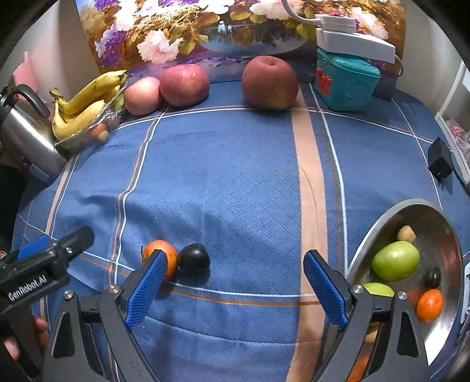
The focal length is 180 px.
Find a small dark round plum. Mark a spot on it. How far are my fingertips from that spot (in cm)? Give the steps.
Where the fingertips would meet: pixel (235, 251), depth ≈ 12.9 cm
Small dark round plum: pixel (193, 256), depth ≈ 14.0 cm
Ahead = object depth - fingertip depth = 14.0 - 12.9 = 1.1 cm
Right of the fingertips ≈ -3.4 cm
Down from the fingertips ≈ 0.8 cm
Straight-line distance = sqrt(ahead^2 + right^2 + down^2) = sqrt(1.1^2 + (-3.4)^2 + 0.8^2) = 3.7 cm
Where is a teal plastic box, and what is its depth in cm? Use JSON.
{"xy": [346, 81], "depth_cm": 16.2}
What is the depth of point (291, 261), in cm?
14.6
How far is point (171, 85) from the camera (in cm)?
21.2
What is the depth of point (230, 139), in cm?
20.6
